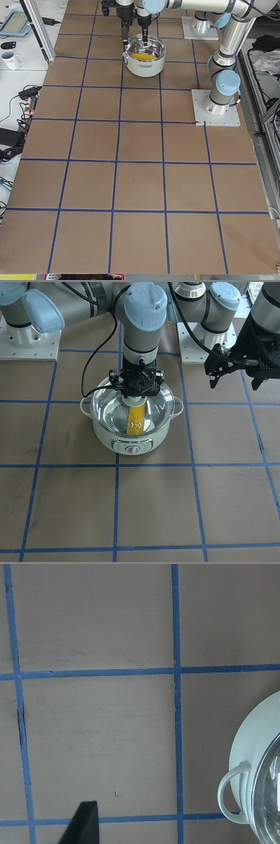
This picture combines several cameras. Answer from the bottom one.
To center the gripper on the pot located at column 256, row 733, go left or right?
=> Easy: right.
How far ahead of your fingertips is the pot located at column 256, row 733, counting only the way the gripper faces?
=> 24.5cm or so.
